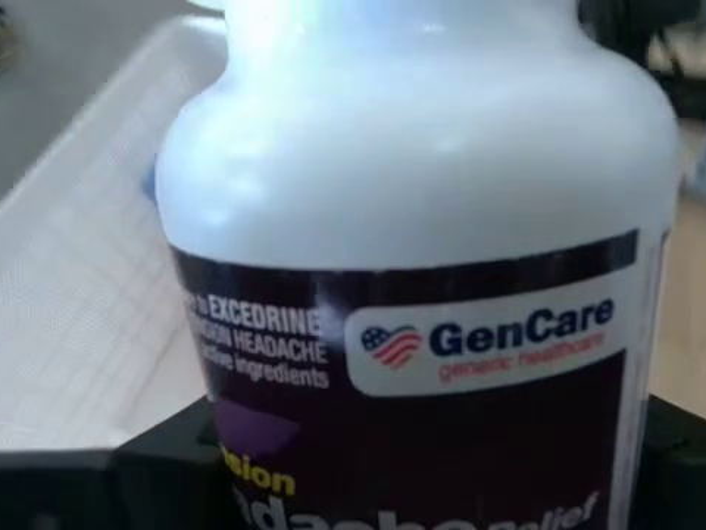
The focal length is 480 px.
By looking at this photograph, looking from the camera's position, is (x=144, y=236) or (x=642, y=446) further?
(x=144, y=236)

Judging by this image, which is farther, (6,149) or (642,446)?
(6,149)

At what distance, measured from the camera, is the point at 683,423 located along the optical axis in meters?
0.063

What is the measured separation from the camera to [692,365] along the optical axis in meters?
0.405

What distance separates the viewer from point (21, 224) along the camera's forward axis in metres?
0.326

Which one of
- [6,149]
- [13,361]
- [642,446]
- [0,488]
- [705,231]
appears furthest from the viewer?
[6,149]

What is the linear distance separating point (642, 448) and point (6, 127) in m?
2.822

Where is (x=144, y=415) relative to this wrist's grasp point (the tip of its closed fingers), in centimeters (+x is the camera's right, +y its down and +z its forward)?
(-21.0, 12.2, 34.3)

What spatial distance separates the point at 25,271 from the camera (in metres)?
0.334

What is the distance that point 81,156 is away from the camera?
356mm

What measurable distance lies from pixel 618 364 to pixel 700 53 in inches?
29.71

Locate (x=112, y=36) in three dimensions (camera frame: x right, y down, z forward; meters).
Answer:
(-1.156, -1.101, 2.323)

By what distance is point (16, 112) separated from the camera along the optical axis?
90.77 inches

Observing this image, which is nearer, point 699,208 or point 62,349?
point 62,349

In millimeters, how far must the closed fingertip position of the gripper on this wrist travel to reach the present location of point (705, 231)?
505

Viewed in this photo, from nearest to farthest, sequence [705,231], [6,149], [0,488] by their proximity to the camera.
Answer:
[0,488]
[705,231]
[6,149]

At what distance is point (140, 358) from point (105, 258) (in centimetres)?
10.5

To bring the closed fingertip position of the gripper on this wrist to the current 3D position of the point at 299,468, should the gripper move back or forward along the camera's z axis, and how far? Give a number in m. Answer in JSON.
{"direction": "back", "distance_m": 0.056}

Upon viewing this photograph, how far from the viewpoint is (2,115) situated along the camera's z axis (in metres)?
2.313

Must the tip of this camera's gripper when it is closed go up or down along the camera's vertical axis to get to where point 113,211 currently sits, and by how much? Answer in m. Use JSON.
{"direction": "up", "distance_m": 0.063}

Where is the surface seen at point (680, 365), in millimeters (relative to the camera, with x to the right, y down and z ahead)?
(290, 89, 406)

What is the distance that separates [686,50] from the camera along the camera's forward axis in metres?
0.612

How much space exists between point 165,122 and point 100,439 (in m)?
0.279

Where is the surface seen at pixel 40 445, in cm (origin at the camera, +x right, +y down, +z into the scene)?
(-23.4, 13.5, 36.1)

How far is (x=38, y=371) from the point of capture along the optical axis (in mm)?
352
